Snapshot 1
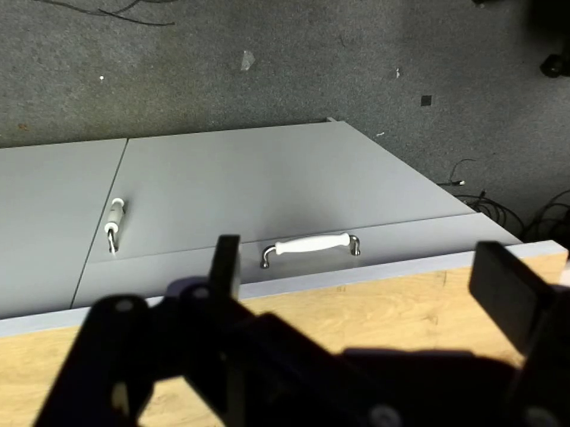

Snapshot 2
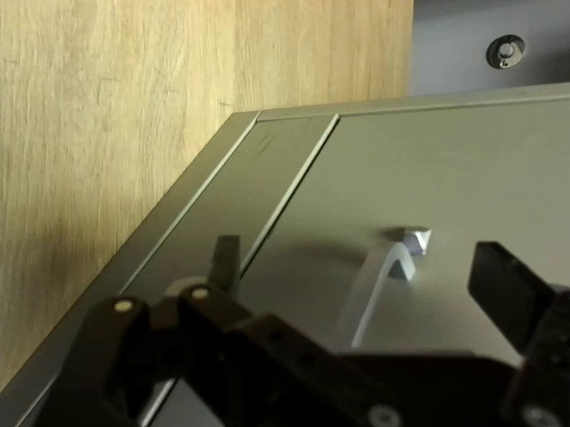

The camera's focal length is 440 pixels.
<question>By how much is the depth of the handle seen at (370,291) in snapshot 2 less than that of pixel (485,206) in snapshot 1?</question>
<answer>132.4 centimeters</answer>
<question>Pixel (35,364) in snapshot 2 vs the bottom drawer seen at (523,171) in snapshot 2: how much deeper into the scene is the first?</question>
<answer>4.4 centimeters</answer>
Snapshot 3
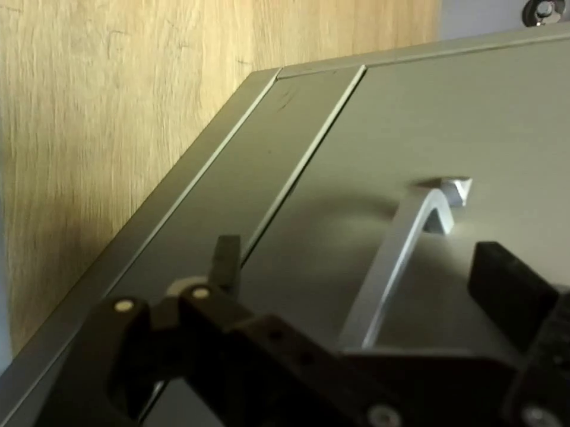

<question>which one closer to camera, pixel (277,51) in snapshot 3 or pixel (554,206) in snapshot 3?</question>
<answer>pixel (554,206) in snapshot 3</answer>
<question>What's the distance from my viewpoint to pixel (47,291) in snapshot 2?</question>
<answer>29.7 centimeters</answer>
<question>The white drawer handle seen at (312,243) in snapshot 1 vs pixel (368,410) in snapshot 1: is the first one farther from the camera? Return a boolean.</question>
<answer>true</answer>
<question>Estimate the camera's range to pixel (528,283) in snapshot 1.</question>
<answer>13.0 centimeters</answer>
